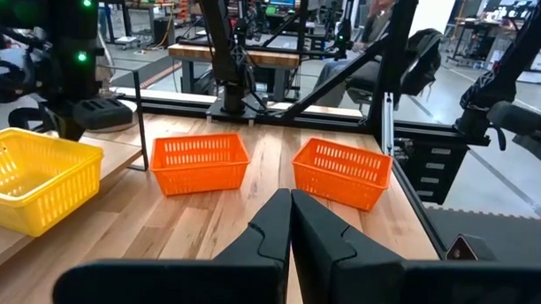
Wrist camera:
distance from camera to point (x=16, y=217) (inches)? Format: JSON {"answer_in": 12.3}
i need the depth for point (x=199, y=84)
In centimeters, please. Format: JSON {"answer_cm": 186.9}
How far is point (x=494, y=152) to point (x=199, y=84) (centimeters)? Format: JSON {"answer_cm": 284.7}
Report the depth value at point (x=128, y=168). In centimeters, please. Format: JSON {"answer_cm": 52.3}
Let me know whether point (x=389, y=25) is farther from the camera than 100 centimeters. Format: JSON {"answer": false}
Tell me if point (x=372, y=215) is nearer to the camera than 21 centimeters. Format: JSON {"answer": false}
